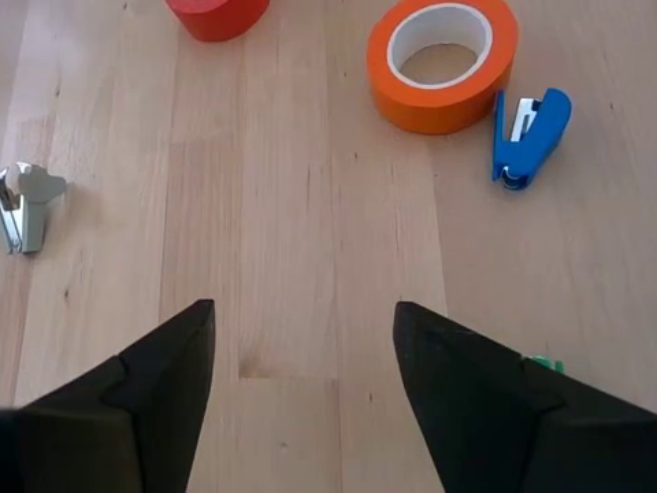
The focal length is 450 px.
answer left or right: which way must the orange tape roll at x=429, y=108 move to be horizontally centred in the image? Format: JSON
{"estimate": "left"}
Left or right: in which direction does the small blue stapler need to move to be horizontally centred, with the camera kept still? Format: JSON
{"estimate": "left"}
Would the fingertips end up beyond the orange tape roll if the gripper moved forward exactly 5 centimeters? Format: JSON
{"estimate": false}
